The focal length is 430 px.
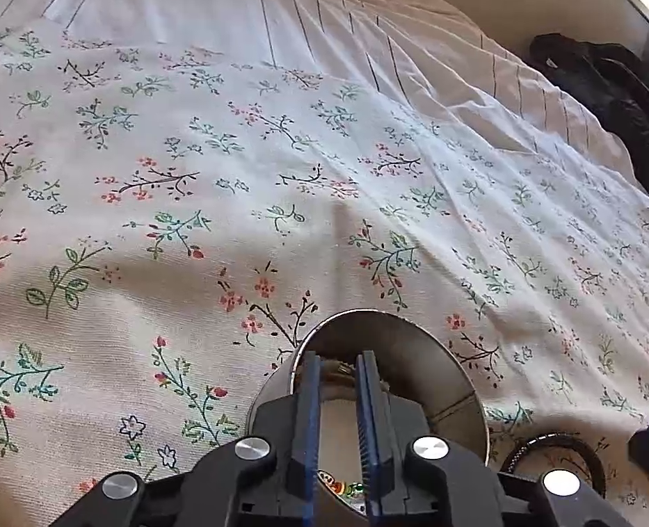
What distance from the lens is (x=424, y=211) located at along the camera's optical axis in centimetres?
33.1

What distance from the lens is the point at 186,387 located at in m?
0.172

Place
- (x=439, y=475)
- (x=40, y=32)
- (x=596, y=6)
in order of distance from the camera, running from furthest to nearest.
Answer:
(x=596, y=6)
(x=40, y=32)
(x=439, y=475)

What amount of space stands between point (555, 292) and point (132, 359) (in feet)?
1.040

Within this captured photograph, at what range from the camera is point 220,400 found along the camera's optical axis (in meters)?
0.180

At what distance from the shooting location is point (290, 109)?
0.377 metres

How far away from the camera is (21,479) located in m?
0.104

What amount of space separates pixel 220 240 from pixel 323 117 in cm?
22.6

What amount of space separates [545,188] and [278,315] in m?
0.441

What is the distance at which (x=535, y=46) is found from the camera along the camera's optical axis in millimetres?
944

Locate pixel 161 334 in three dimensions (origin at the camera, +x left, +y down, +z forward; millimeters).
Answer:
(73, 31, 179)

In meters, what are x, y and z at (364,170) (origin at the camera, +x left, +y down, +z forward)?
(-0.033, -0.077, 0.350)

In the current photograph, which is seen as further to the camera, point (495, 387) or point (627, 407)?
point (627, 407)

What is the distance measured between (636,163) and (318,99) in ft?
2.483

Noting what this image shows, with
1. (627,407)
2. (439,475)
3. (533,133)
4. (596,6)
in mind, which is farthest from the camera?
(596,6)

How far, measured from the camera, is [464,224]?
32.5 centimetres

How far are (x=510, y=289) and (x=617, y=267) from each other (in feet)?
0.907

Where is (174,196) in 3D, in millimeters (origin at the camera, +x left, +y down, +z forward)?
(85, -38, 230)

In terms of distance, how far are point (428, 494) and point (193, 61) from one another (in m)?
0.408

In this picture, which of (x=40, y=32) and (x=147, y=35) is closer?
(x=40, y=32)

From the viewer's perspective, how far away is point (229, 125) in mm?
318

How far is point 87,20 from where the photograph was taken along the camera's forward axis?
0.363m

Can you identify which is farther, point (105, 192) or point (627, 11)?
point (627, 11)
